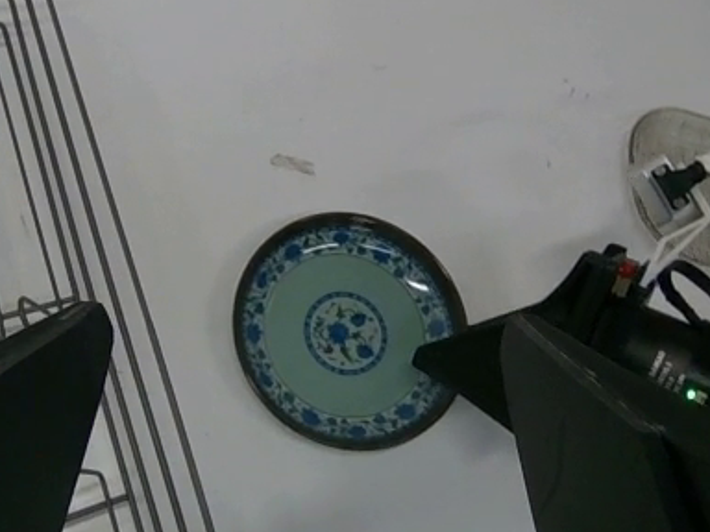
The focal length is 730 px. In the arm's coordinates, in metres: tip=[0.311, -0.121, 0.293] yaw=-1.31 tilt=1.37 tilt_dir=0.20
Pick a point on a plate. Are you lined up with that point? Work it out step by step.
Plate: at (341, 292)
Going straight down, the gripper lands at: (172, 501)
Offset right in the picture ≈ 0.092 m
Offset up in the picture ≈ 0.130 m
Picture right, in the arm's axes = (cos(yaw), sin(yaw)) = (cos(-1.31), sin(-1.31)) = (0.258, -0.966)
Picture up, in the arm's axes = (-sin(yaw), cos(yaw)) = (0.966, 0.258)
Move = offset right × picture right + offset up × picture up = 0.092 × (0.258, -0.966) + 0.130 × (0.966, 0.258) = (0.149, -0.055) m
Goal = tip + move = (0.311, -0.121) + (0.149, -0.055) = (0.460, -0.176) m
Distance to move = √(0.149² + (-0.055)²) = 0.159 m
Lined up (within 0.02 m)? 0.159 ≥ 0.02, so no
